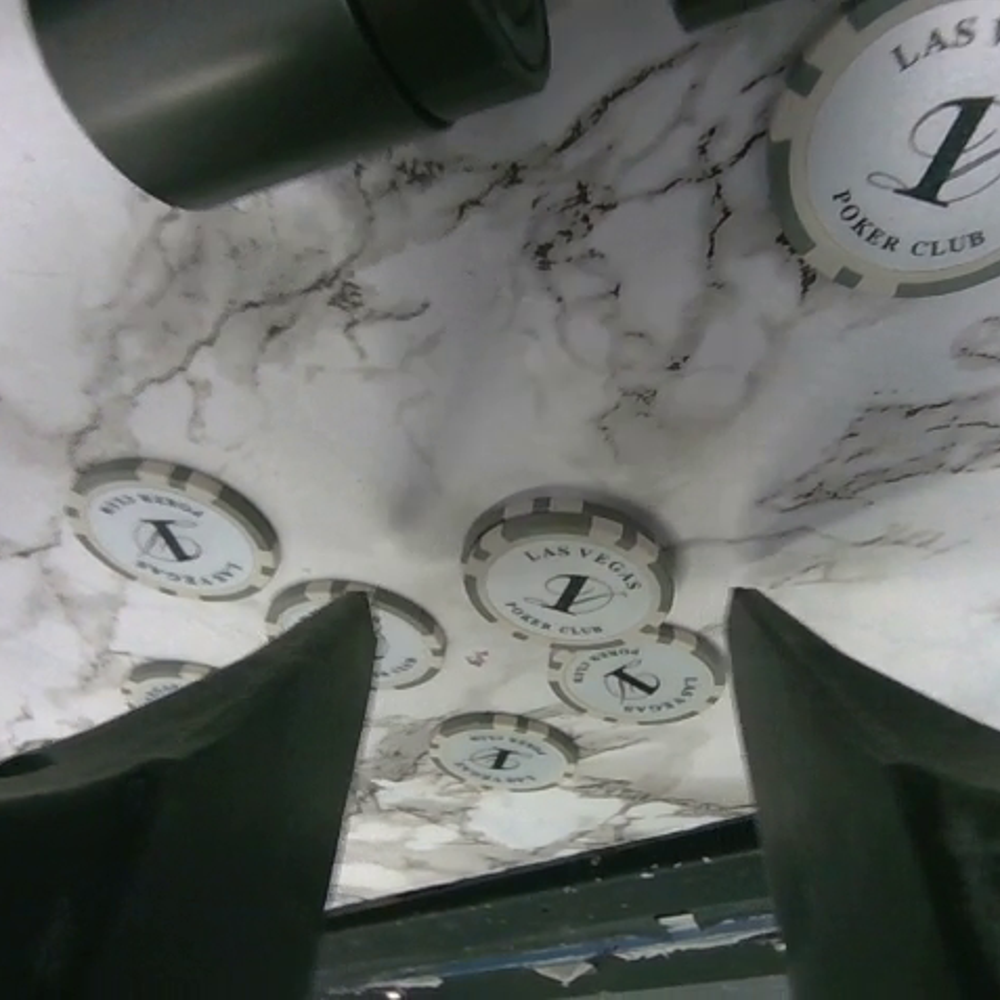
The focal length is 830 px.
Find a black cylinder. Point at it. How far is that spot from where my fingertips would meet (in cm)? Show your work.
Where the fingertips would meet: at (552, 610), depth ≈ 14.9 cm
Black cylinder: at (214, 97), depth ≈ 7.2 cm
Ahead = object depth − fingertip depth = 7.2 − 14.9 = -7.7 cm
Right of the fingertips ≈ -2.7 cm
Down from the fingertips ≈ -5.5 cm
Total distance = √(ahead² + right² + down²) = √((-7.7)² + (-2.7)² + (-5.5)²) = 9.8 cm
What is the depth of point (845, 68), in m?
0.091
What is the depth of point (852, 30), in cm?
8.8
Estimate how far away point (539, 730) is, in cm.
21.0
